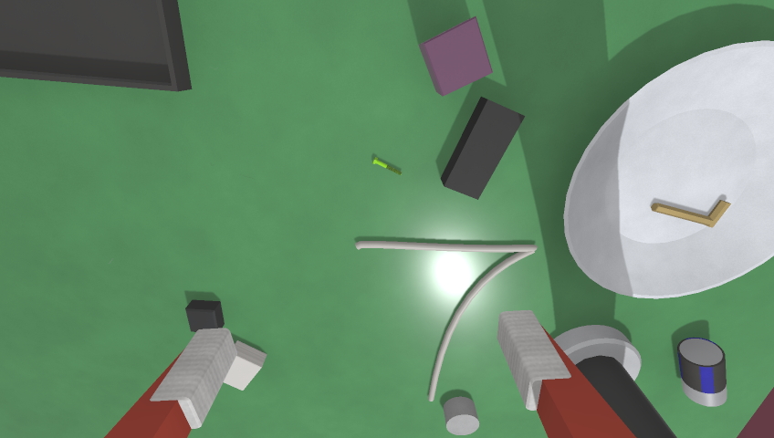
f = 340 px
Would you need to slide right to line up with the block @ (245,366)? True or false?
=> false
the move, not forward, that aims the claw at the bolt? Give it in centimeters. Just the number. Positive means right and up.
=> 0.8, 0.2
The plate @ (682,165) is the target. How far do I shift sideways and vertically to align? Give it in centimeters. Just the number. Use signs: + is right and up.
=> 22.8, 0.2
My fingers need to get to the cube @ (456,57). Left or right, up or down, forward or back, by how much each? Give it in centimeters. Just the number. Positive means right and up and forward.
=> 4.8, 7.5, 13.9
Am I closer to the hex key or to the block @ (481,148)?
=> block
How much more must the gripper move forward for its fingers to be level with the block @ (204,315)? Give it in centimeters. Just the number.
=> 16.1
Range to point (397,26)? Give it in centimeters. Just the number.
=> 21.3
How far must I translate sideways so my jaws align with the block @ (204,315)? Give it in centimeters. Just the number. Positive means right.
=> -15.3
